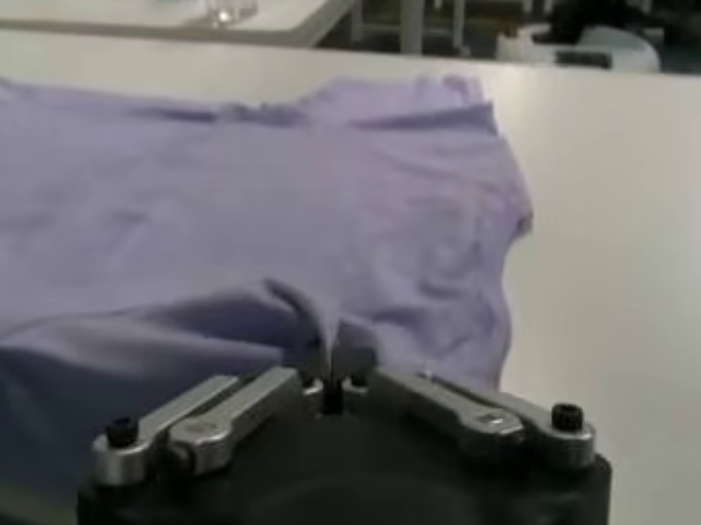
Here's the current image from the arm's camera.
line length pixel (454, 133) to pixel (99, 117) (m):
0.33
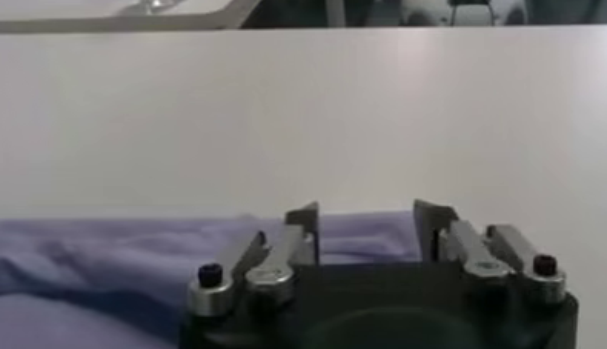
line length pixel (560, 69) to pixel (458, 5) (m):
1.74
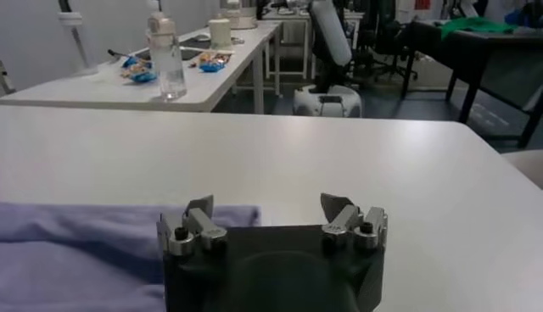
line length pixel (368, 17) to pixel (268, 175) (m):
3.66
